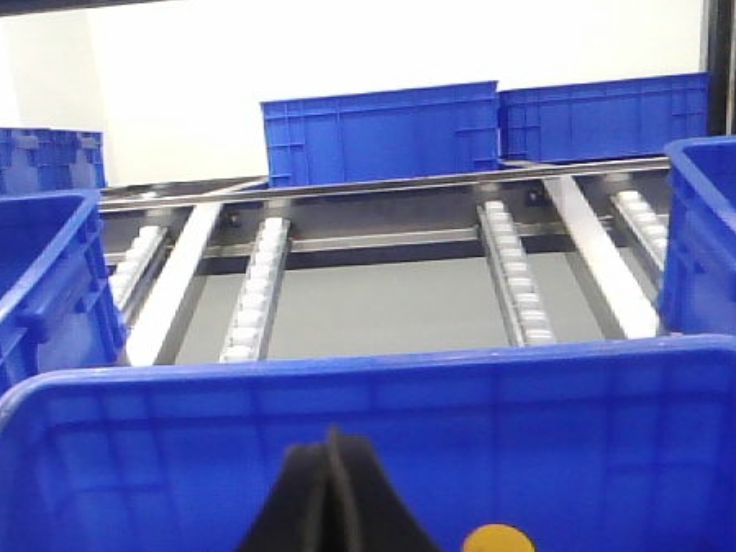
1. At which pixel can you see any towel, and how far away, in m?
no towel in view
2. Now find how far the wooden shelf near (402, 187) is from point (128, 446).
wooden shelf not found
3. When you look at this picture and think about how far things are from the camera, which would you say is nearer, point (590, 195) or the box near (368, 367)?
the box near (368, 367)
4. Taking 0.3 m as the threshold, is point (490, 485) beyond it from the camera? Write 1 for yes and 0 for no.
1
